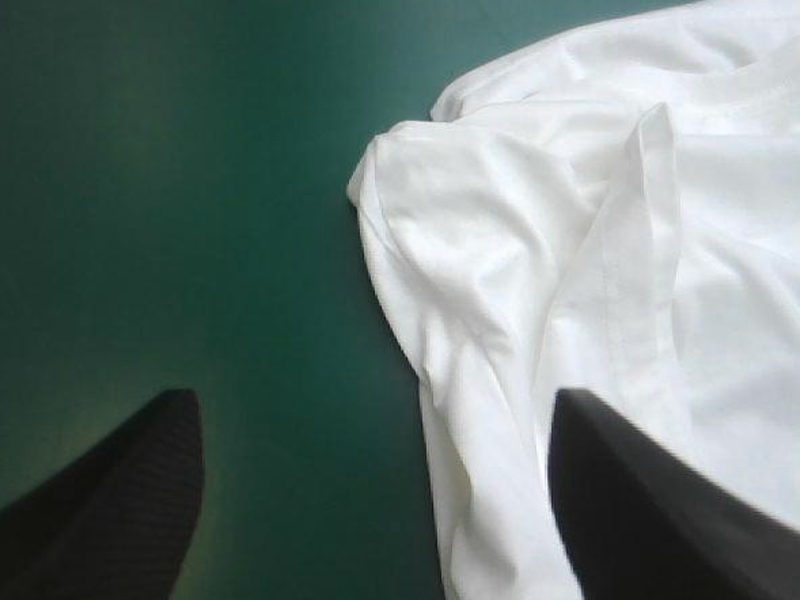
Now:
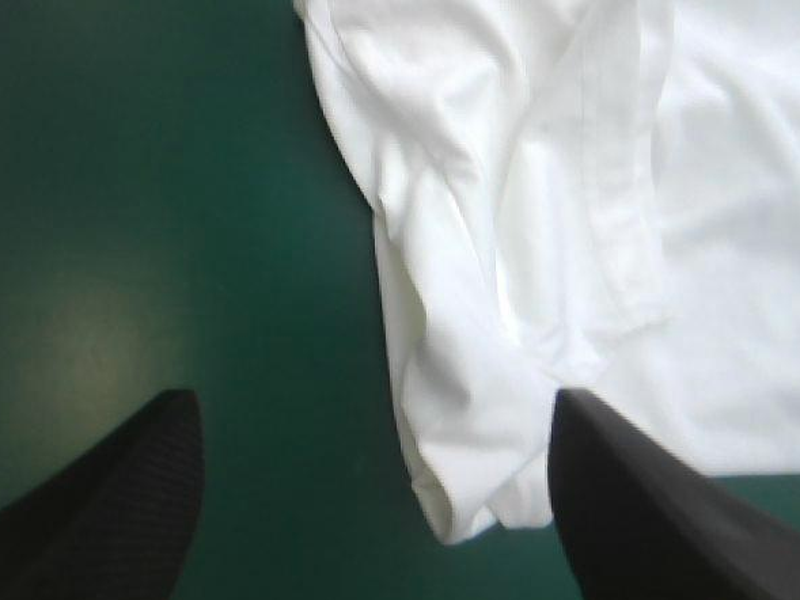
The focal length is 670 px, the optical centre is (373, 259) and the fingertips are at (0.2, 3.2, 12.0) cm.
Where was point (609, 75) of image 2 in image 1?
[626, 259]
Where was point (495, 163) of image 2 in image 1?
[529, 338]
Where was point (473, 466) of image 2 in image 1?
out of view
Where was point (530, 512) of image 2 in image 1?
out of view
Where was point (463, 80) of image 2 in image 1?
[497, 262]
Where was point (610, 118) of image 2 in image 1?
[631, 297]
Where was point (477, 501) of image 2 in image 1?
out of view
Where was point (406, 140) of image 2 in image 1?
[448, 316]
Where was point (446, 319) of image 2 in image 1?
[491, 493]
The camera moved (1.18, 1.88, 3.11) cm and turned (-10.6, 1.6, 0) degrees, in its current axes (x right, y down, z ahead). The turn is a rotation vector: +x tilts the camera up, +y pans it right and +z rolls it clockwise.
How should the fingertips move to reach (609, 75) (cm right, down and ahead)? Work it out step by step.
In image 1: (626, 259)
Lens distortion: small
Corrected for the turn = (626, 259) rotated by (10.6, -1.6, 0) degrees = (609, 134)
Shift in y = 134 - 75 = 59 px
Pixels from centre = 134 - 259 = -125 px
Depth = (focal length * move down - pixels from centre * move ahead) / shift = (670 * 1.88 - (-125) * 3.11) / 59 = (1259.6 - (-388.75)) / 59 = 1648.35 / 59 = 27.9 cm
Right of the camera = (x - centre x) * depth / focal length = (609 - 373) * 27.9 / 670 = 9.8 cm
Down from the camera = (y - centre y) * depth / focal length = (75 - 259) * 27.9 / 670 = -7.7 cm
From the fingertips = (right, down, depth) - fingertips = (9.8, -7.7, 27.9) - (0.2, 3.2, 12.0) = (9.6, -10.9, 15.9) cm
Between the fingers? no
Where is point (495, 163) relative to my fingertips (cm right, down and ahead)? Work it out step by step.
In image 1: (529, 338)
Lens distortion: small
Corrected for the turn = (529, 338) rotated by (10.6, -1.6, 0) degrees = (509, 214)
Shift in y = 214 - 163 = 51 px
Pixels from centre = 214 - 259 = -45 px
Depth = (focal length * move down - pixels from centre * move ahead) / shift = (670 * 1.88 - (-45) * 3.11) / 51 = (1259.6 - (-139.95)) / 51 = 1399.55 / 51 = 27.4 cm
Right of the camera = (x - centre x) * depth / focal length = (495 - 373) * 27.4 / 670 = 5.0 cm
Down from the camera = (y - centre y) * depth / focal length = (163 - 259) * 27.4 / 670 = -3.9 cm
From the fingertips = (right, down, depth) - fingertips = (5.0, -3.9, 27.4) - (0.2, 3.2, 12.0) = (4.8, -7.1, 15.4) cm
Between the fingers? no
